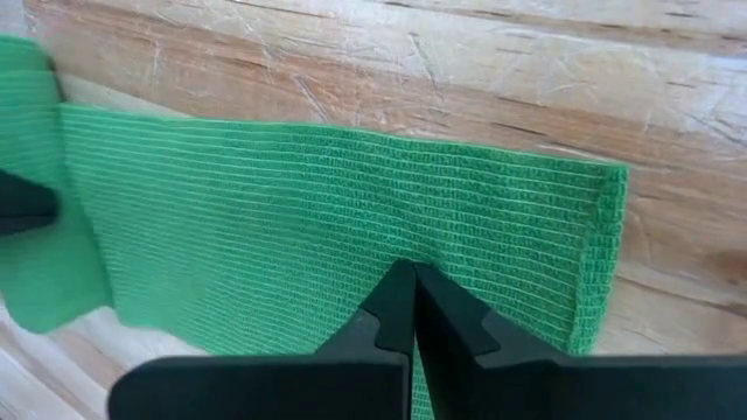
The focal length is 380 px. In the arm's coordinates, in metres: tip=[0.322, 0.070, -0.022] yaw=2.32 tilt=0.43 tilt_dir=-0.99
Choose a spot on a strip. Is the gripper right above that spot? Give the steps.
Strip: pixel (349, 244)
Spot straight below the gripper: (416, 276)
Error right in the image ≈ -0.018 m
Error up in the image ≈ 0.010 m
Image right, in the arm's axes = (cos(yaw), sin(yaw)) = (cos(2.32), sin(2.32)) = (-0.681, 0.732)
Image up, in the arm's axes = (-sin(yaw), cos(yaw)) = (-0.732, -0.681)
Move = error right * image right + error up * image up = -0.018 * (-0.681, 0.732) + 0.010 * (-0.732, -0.681) = (0.005, -0.020) m
Target = tip + move = (0.322, 0.070) + (0.005, -0.020) = (0.327, 0.050) m
Length of the move = sqrt(0.005^2 + (-0.020)^2) = 0.021 m
Lined up (within 0.02 m)? 0.021 >= 0.02, so no
